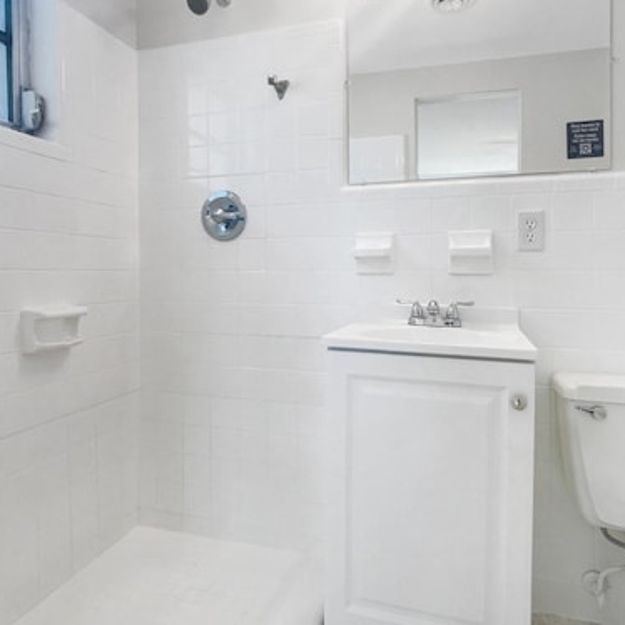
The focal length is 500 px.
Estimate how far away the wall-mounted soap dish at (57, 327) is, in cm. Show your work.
Edge pixels: (18, 330), (80, 330)
True size ≈ 18.6 cm
Size in the image = 80 - 18 = 62 px
Depth = focal length · true size / size in the image = 500 · 18.6 / 62 = 150.0 cm
